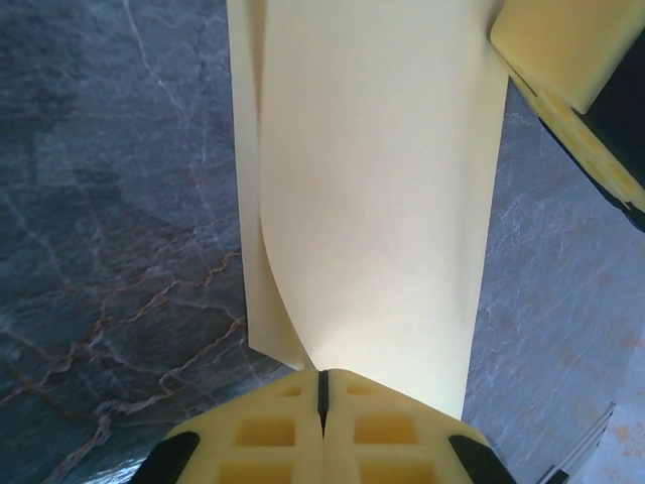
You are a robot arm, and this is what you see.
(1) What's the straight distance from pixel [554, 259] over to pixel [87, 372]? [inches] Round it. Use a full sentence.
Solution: From pixel [554, 259] to pixel [87, 372] it is 9 in.
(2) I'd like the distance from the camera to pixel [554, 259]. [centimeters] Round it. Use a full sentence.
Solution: Along the camera's viewing axis, pixel [554, 259] is 21 cm out.
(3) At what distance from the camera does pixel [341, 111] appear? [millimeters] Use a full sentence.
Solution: In this image, the depth of pixel [341, 111] is roughly 87 mm.
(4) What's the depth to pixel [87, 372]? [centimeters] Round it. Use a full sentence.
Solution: The range from the camera to pixel [87, 372] is 7 cm.
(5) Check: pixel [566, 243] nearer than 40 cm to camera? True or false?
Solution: True
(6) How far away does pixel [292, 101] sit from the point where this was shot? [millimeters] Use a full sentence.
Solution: The z-distance from the camera to pixel [292, 101] is 78 mm.
